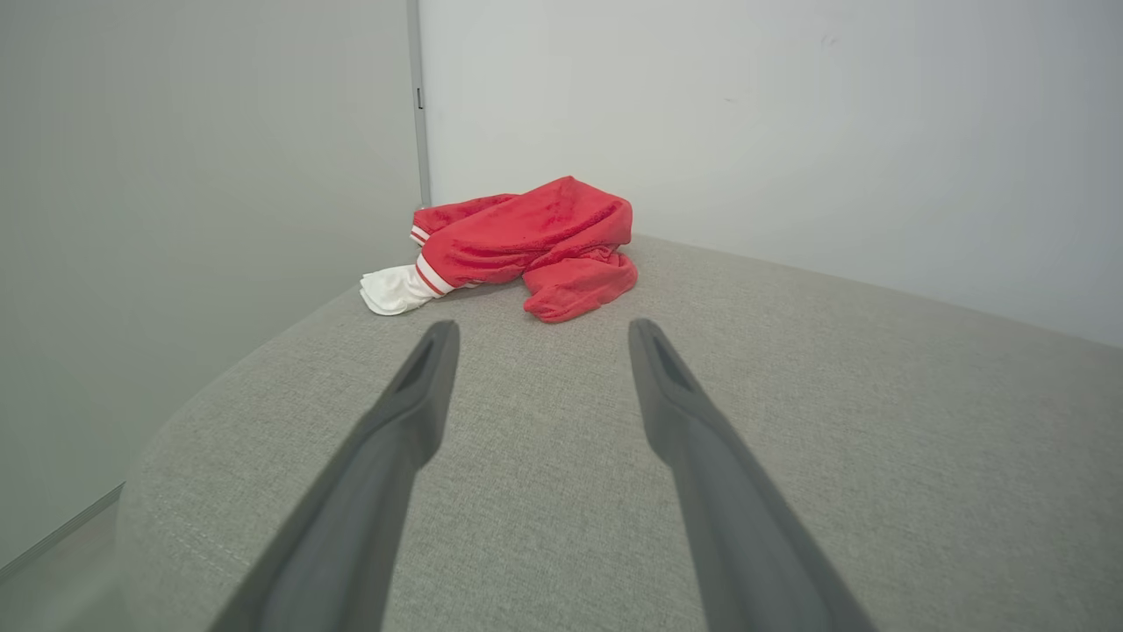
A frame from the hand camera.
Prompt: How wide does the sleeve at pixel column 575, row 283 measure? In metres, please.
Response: 0.047 m

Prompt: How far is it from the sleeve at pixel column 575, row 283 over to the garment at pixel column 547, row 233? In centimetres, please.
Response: 6.8 cm

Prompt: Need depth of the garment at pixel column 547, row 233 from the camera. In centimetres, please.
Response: 39.2 cm

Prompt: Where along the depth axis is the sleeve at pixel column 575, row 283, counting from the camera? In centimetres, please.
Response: 35.0 cm

